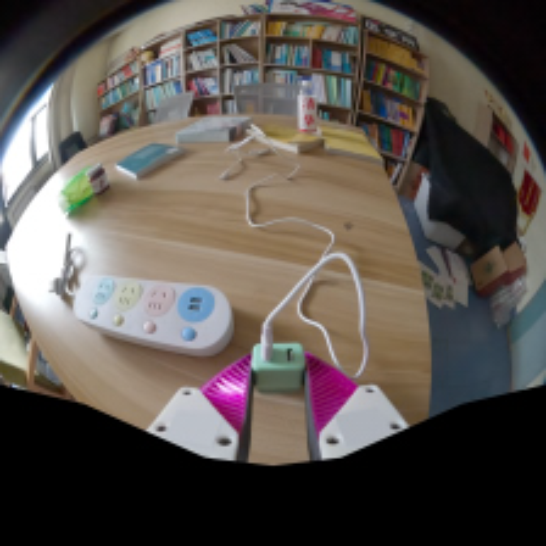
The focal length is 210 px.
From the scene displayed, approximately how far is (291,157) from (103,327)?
53.1 cm

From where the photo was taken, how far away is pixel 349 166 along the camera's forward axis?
1.569 ft

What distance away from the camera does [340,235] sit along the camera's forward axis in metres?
0.319

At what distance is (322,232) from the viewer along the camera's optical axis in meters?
0.321

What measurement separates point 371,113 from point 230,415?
6.842 ft

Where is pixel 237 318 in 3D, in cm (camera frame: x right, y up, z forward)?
(-4.0, -5.1, 23.5)

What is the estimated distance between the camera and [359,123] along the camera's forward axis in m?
1.430

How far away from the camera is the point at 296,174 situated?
1.416 feet

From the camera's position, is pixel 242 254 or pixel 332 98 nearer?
pixel 242 254

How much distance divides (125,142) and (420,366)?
141.2 cm

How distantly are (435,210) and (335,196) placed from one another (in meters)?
1.415

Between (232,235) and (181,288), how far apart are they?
0.128 metres

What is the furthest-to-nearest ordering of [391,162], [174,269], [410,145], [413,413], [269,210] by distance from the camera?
[391,162]
[410,145]
[269,210]
[174,269]
[413,413]

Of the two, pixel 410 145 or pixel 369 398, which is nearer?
pixel 369 398

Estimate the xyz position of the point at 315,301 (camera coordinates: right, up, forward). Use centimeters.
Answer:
(5.1, -3.4, 25.1)

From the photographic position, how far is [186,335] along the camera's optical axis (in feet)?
0.600

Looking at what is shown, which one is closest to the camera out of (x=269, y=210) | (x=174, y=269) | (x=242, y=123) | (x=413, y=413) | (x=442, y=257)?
(x=413, y=413)

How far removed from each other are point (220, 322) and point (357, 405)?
0.483ft

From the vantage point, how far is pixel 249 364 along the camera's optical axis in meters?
0.129

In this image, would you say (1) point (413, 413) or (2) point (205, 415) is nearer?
(2) point (205, 415)

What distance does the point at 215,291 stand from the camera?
8.43 inches

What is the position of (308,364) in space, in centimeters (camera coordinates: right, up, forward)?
(2.2, -5.9, 12.7)

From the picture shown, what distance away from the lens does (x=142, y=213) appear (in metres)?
0.351
